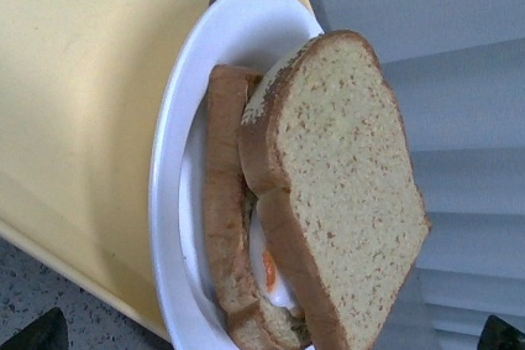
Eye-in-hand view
Operator: Is the slice at (323, 142) at a distance of less than 7 cm from the tips of the gripper fingers?
[A] No
[B] Yes
Robot: [A]
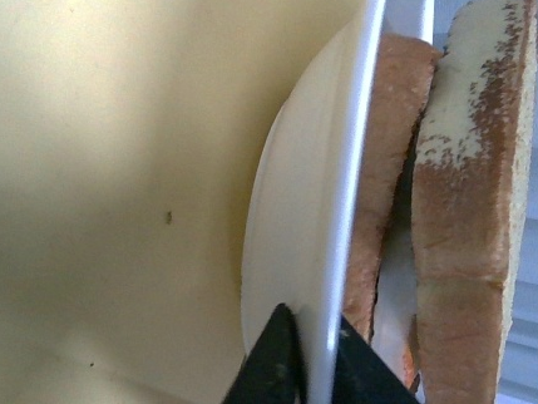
Operator: Is the slice at (474, 141) at a distance of less than 9 cm from the tips of the gripper fingers?
[A] Yes
[B] No
Robot: [A]
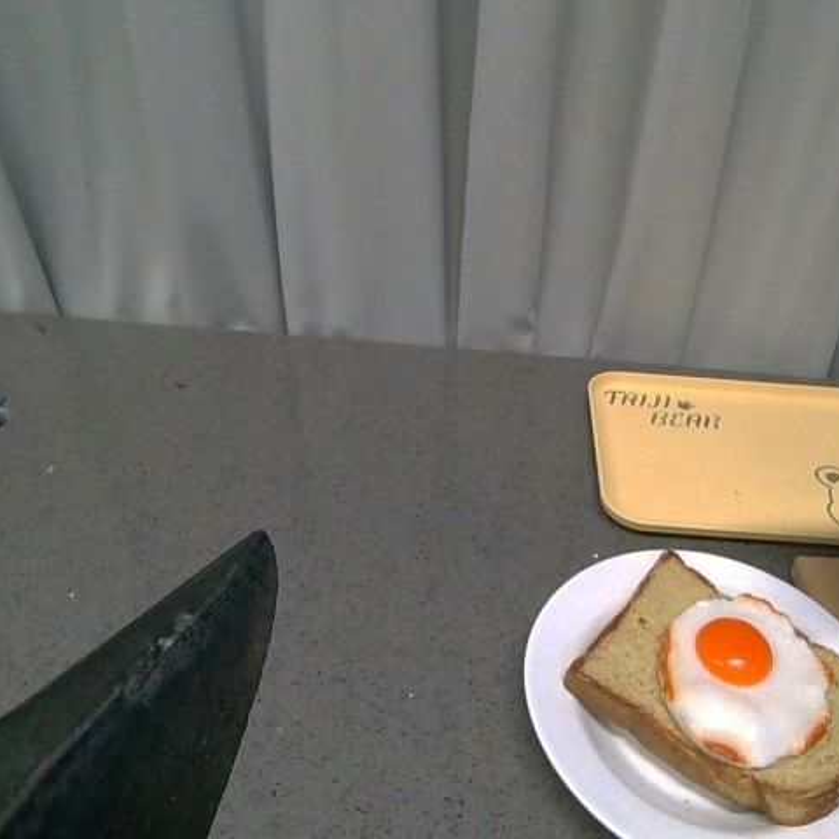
Operator: Is the plate at (623, 785) at a distance of less than 40 cm from the tips of the gripper fingers?
[A] No
[B] Yes
Robot: [B]
